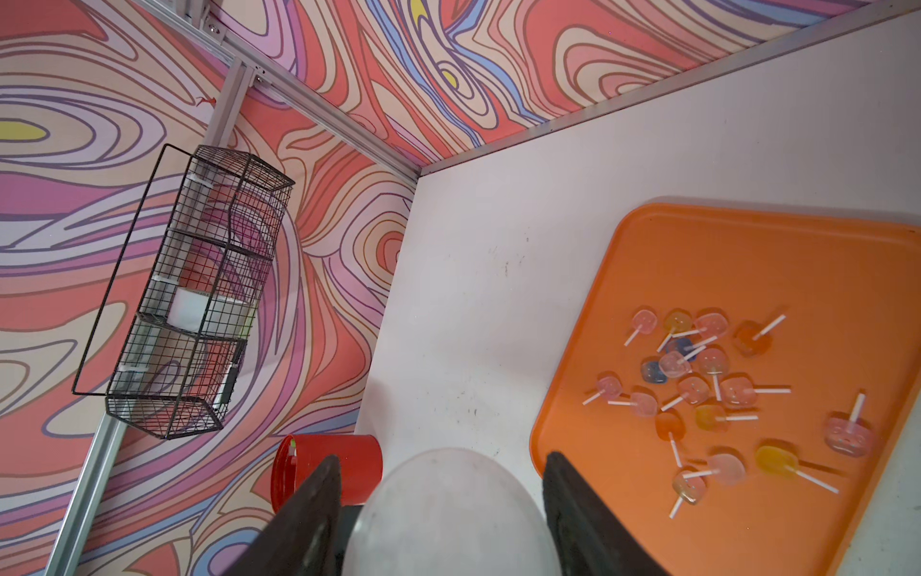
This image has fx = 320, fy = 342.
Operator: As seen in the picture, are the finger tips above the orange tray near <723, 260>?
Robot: no
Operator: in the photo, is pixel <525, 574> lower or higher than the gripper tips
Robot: lower
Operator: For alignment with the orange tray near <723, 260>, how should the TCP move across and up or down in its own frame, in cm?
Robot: 26 to the right / 3 down
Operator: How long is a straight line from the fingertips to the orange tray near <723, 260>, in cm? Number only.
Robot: 35
